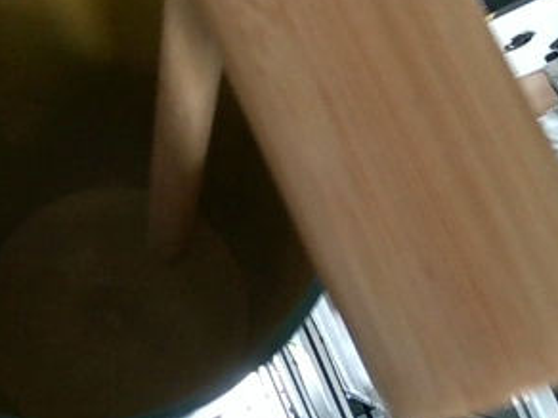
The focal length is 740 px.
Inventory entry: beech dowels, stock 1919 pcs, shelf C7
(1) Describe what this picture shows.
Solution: A blurry close-up shows a broad wood-grained piece beside a dark, round-edged container with a slim tan stick in it, with silvery metal strips below.
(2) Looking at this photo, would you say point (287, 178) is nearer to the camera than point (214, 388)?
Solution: Yep.
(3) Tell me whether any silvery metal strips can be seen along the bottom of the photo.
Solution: Yes, they can
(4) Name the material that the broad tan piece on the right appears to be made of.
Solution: Wood
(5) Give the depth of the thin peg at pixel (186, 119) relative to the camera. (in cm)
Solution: 10.7 centimetres.
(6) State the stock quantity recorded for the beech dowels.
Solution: 1919 pcs
